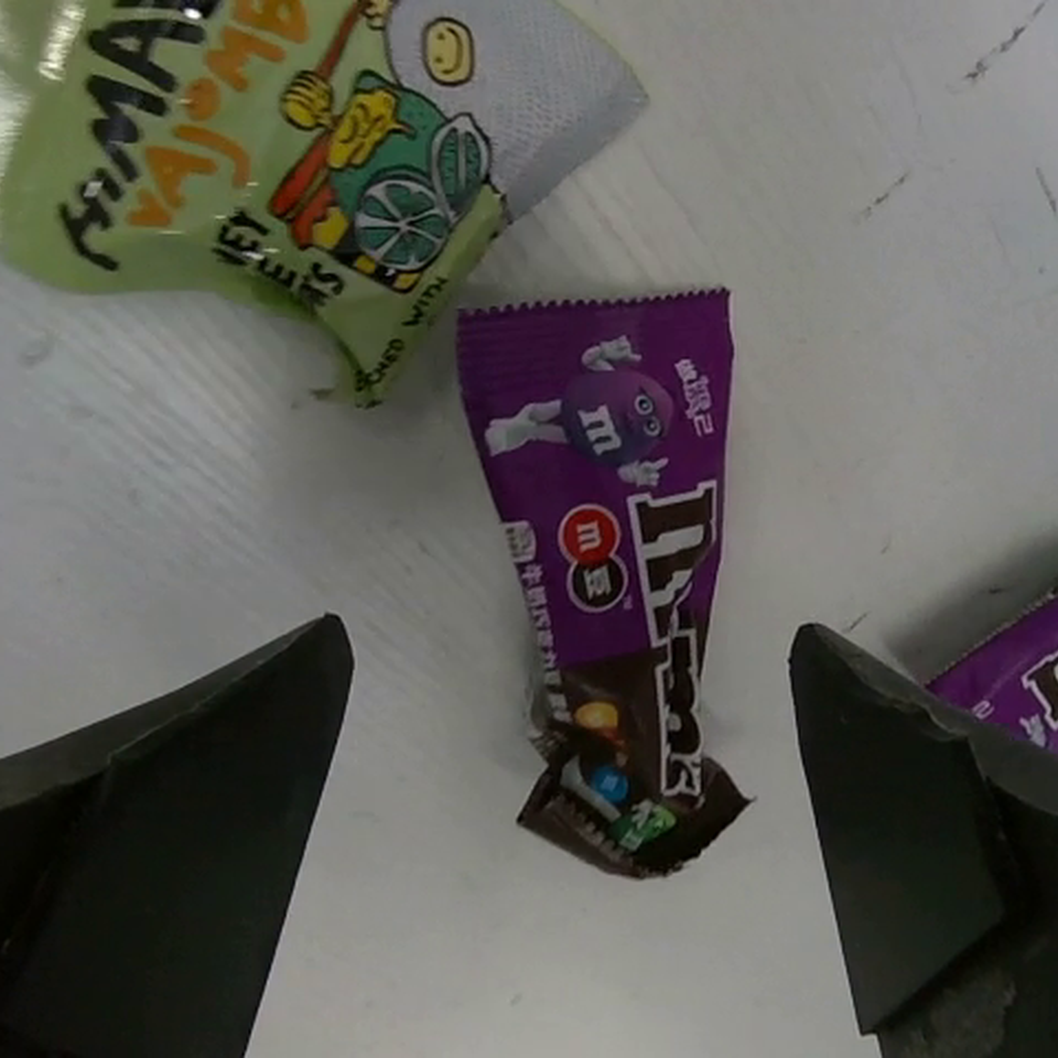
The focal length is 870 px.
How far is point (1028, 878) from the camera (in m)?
0.065
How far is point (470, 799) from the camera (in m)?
0.216
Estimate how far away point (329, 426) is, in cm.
17.5
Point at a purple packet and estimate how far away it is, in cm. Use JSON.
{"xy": [596, 402], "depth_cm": 16.7}
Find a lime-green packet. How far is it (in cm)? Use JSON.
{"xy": [322, 159], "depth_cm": 14.1}
